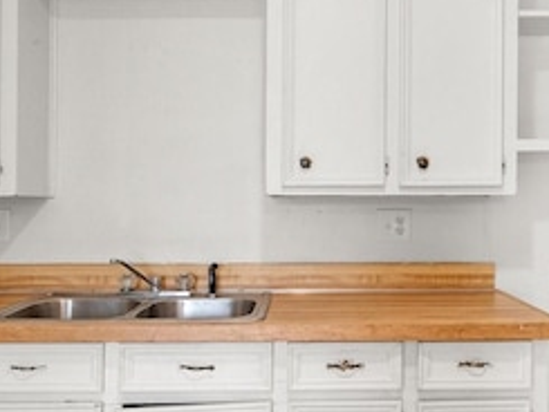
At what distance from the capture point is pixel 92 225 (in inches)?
114

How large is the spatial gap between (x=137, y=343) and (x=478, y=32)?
147 centimetres

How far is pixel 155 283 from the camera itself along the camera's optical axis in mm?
2820

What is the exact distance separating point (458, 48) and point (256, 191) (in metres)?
0.89

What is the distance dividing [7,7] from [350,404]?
1.70m

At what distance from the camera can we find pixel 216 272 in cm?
279

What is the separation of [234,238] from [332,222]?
1.22 ft

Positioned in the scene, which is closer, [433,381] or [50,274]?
[433,381]

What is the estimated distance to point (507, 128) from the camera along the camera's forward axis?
2.53 metres

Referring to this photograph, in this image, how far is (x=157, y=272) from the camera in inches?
113

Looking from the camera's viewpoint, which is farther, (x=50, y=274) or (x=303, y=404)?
(x=50, y=274)

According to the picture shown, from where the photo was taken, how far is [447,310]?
239 cm

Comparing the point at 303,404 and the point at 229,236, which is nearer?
the point at 303,404

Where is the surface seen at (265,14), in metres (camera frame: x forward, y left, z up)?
(2.79, 0.03, 0.69)

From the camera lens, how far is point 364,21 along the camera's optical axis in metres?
2.54

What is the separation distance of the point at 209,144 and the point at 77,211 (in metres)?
0.55

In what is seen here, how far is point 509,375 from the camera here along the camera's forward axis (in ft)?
7.10

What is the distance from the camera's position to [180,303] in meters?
2.72

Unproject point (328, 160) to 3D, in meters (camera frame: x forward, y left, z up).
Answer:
(2.56, -0.18, 0.15)

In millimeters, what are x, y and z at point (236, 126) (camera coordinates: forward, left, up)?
(2895, 139, 297)

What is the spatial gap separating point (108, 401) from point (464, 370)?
101 cm
